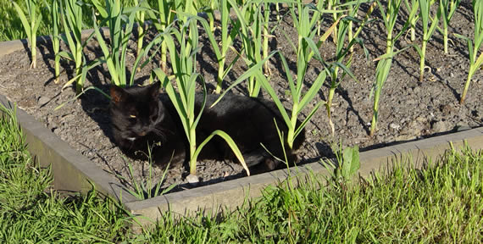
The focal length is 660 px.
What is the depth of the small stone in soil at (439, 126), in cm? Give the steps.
Edge pixels: (430, 128), (447, 128)
Real span ≈ 9.1 cm
Span in pixels = 447 − 430 = 17 px
Depth = focal length × real span / span in pixels = 660 × 9.1 / 17 = 353.3 cm
